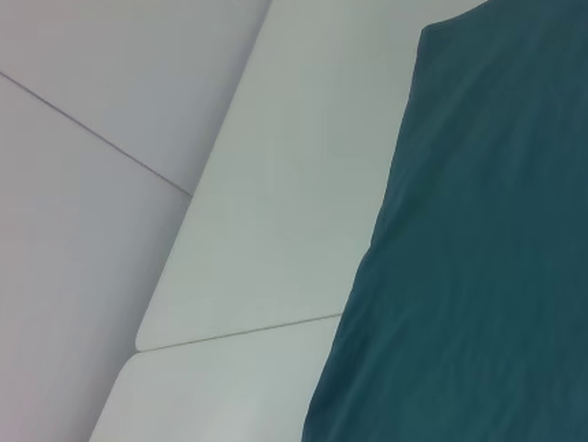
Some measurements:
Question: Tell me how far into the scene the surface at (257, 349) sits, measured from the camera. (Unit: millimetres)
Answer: Approximately 715 millimetres.

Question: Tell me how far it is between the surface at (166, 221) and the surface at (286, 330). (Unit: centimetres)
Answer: Best guess: 38.4 centimetres.

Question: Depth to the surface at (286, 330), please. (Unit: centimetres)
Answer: About 69.4 centimetres from the camera.

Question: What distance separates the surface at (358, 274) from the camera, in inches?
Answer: It's roughly 25.4 inches from the lens.

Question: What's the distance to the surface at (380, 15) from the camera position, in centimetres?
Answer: Around 87.9 centimetres.

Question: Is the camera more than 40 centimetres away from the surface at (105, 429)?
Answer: yes

